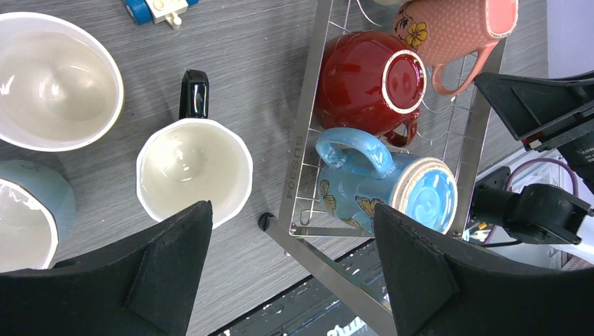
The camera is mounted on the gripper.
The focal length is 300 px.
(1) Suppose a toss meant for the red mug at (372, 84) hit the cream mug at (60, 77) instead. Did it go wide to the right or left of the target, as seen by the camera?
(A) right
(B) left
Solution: (B) left
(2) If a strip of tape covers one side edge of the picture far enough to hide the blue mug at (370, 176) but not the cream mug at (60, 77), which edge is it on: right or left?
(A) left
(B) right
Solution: (B) right
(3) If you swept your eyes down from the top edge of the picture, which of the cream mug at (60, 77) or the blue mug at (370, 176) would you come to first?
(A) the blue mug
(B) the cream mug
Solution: (B) the cream mug
